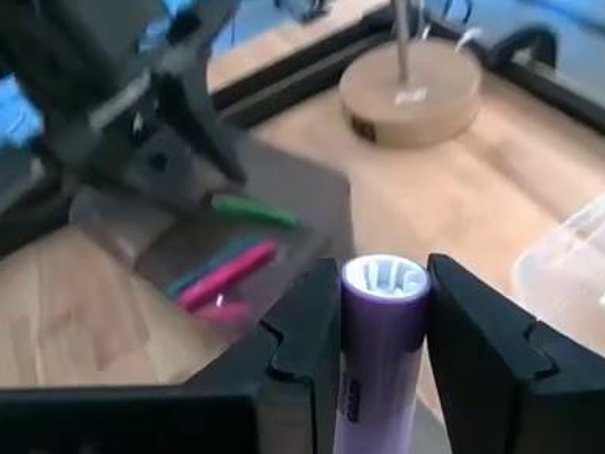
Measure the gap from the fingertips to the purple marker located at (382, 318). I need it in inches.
0.8in
